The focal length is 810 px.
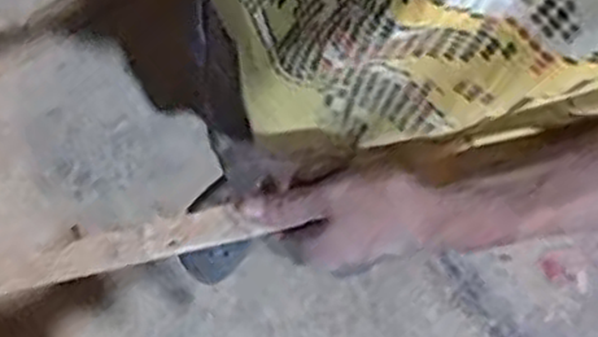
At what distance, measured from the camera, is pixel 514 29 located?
34.3 cm

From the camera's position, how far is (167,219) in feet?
4.507

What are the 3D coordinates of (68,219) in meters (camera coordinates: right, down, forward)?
(-0.391, 0.088, 1.343)

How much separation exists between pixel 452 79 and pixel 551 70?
2.80 inches

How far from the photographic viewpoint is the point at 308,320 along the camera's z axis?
1386 mm

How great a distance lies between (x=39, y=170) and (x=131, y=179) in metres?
0.159

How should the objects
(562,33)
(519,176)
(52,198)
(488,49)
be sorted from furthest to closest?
(52,198) > (519,176) > (488,49) > (562,33)

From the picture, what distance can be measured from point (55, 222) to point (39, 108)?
7.97 inches

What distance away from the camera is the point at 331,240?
521 millimetres

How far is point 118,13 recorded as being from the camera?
1.430 meters

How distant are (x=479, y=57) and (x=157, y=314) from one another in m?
1.057

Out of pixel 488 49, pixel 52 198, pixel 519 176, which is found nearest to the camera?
pixel 488 49

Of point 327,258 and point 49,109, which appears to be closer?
point 327,258

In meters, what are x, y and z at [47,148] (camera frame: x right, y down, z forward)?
(-0.434, -0.034, 1.359)

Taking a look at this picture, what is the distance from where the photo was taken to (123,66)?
1.418m

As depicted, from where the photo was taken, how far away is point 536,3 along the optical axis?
32.2cm

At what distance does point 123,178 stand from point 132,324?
248mm

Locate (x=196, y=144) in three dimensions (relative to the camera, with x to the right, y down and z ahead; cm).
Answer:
(-18.0, -4.2, 140.8)

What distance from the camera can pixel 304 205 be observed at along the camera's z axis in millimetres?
528

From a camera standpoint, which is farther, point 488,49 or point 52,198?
point 52,198

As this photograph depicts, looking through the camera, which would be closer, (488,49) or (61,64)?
(488,49)

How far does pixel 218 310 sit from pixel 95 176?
12.22 inches

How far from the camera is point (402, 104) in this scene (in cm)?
46.7
